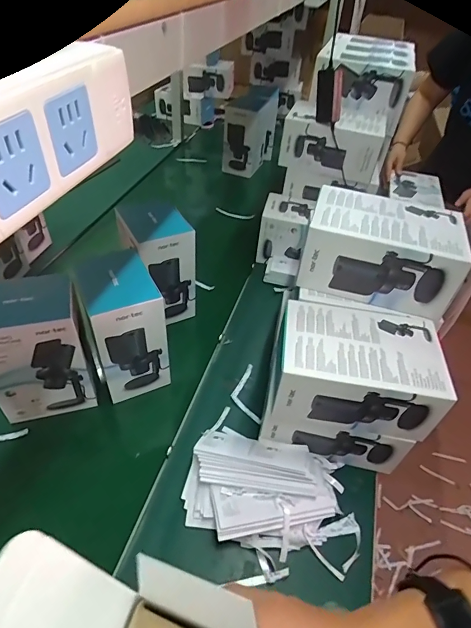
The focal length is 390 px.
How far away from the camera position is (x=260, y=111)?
1.365 m

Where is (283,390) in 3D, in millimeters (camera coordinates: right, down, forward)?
(68, 108, 556)

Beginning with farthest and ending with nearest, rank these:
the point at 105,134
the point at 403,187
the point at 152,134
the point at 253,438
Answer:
the point at 152,134, the point at 403,187, the point at 253,438, the point at 105,134

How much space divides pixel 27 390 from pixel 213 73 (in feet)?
4.724

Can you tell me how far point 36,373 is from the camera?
62.8 centimetres

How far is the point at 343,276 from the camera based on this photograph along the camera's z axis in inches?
24.30

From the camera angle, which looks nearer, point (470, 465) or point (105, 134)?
point (105, 134)

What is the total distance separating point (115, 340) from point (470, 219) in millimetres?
1136

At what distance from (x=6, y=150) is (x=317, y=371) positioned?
449 mm

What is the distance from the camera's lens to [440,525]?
1357mm

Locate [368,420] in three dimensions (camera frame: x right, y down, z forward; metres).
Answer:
(0.194, 0.156, 0.573)

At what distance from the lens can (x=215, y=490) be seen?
1.970 ft

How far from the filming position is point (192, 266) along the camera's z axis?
0.819m

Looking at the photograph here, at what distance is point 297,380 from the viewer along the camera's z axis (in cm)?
53.4

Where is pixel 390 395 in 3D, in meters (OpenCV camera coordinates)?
(0.208, 0.109, 0.526)

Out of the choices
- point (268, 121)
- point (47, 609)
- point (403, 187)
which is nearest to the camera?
point (47, 609)

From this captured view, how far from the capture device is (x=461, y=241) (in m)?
0.575

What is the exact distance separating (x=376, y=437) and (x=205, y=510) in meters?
0.283

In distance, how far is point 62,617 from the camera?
279 mm

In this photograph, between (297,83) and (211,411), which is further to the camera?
(297,83)

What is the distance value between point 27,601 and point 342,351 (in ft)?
1.428

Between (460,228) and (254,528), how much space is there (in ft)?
1.799
